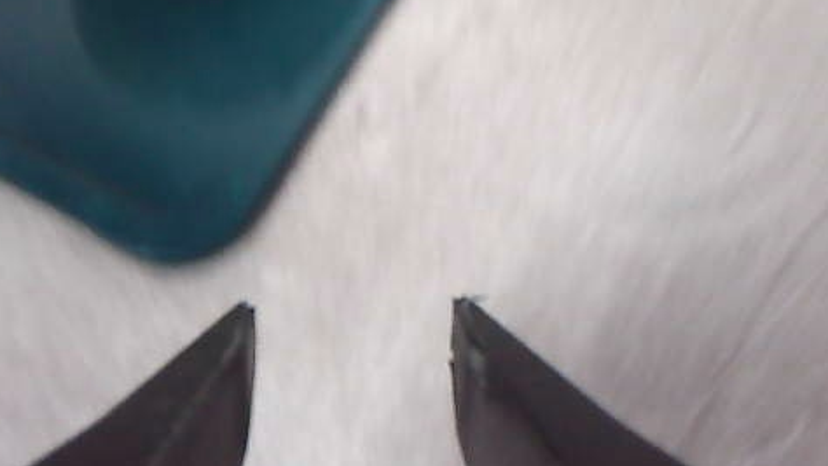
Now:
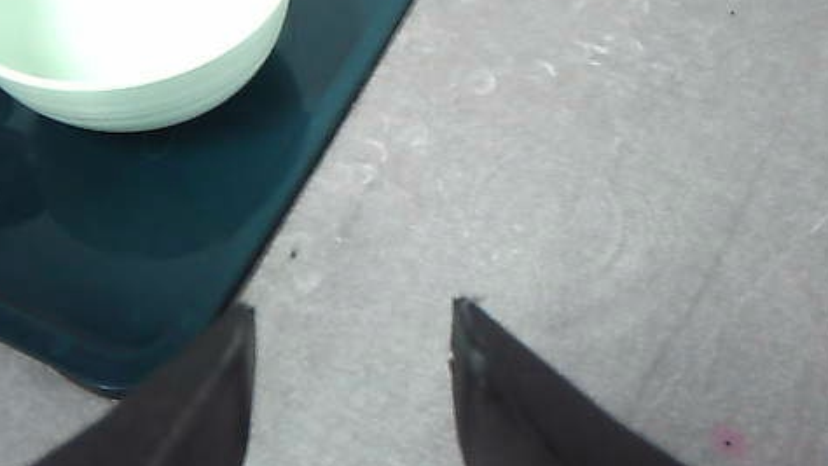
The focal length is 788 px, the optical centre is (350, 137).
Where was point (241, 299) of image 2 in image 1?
[299, 163]
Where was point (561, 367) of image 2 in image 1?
[672, 259]
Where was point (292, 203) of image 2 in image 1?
[360, 51]
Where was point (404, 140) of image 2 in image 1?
out of view
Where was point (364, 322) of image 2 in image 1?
[441, 194]
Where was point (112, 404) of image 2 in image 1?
[155, 271]
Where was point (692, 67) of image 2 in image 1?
out of view
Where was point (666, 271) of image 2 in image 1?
[807, 152]
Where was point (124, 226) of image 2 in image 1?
[166, 69]
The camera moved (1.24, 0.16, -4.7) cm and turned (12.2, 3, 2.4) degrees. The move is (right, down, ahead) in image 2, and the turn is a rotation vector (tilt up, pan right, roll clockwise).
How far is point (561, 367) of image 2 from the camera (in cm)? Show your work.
Match in image 1: (672, 259)
Lens distortion: small
Without the rotation = (672, 259) rotated by (-12.2, -3, -2.4) degrees = (650, 421)
Disparity in x = 650 − 561 = 89 px
Pixels from centre = 650 − 350 = 300 px
Depth = (focal length × move right − pixels from centre × move ahead) ÷ disparity = (788 × 1.24 − 300 × (-4.7)) ÷ 89 = (977.12 − (-1410)) ÷ 89 = 2387.12 ÷ 89 = 26.8 cm
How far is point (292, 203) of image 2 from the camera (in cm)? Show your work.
Match in image 1: (360, 51)
Lens distortion: small
Without the rotation = (360, 51) rotated by (-12.2, -3, -2.4) degrees = (319, 220)
Disparity in x = 319 − 292 = 27 px
Pixels from centre = 319 − 350 = -31 px
Depth = (focal length × move right − pixels from centre × move ahead) ÷ disparity = (788 × 1.24 − (-31) × (-4.7)) ÷ 27 = (977.12 − 145.7) ÷ 27 = 831.42 ÷ 27 = 30.8 cm
